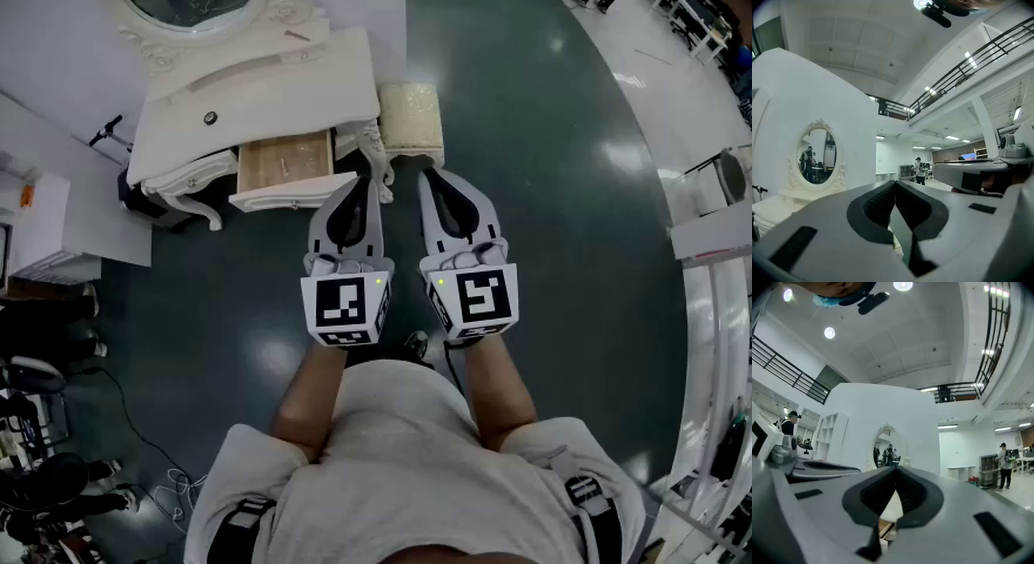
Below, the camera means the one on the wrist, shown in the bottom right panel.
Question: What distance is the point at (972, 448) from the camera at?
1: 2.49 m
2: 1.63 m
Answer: 1

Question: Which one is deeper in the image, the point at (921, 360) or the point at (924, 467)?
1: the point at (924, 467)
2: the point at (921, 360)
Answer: 2

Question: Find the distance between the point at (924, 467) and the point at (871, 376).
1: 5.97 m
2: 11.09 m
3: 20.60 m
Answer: 1

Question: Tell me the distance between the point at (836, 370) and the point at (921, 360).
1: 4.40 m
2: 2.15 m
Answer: 1

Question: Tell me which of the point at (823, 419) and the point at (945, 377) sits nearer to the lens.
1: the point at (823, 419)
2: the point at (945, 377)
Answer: 1

